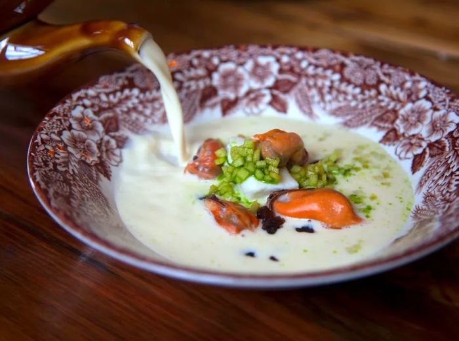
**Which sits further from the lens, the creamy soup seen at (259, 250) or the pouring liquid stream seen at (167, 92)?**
That would be the pouring liquid stream.

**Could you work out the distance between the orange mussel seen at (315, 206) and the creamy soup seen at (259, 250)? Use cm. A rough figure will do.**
Just about 4 cm.

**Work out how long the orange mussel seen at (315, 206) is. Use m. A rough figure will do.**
around 0.05 m

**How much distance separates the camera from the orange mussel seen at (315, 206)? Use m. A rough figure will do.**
Approximately 0.43 m.

